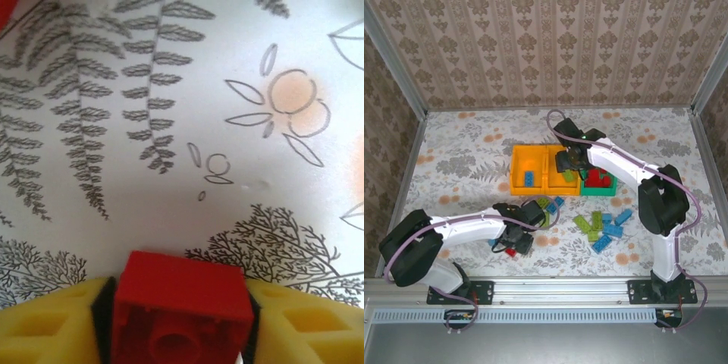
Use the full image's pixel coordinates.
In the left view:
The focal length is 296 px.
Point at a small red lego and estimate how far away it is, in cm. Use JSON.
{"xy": [179, 304], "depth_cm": 7.0}
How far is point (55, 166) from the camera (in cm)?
8.1
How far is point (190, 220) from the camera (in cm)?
8.4
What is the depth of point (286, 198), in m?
0.079
